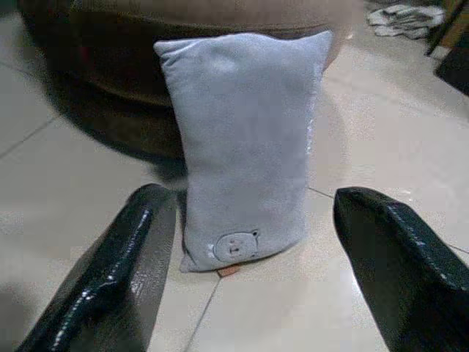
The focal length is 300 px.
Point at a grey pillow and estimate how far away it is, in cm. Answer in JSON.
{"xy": [243, 89], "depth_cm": 39.7}
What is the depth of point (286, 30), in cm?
47.0
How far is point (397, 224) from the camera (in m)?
0.071
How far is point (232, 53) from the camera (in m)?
0.391
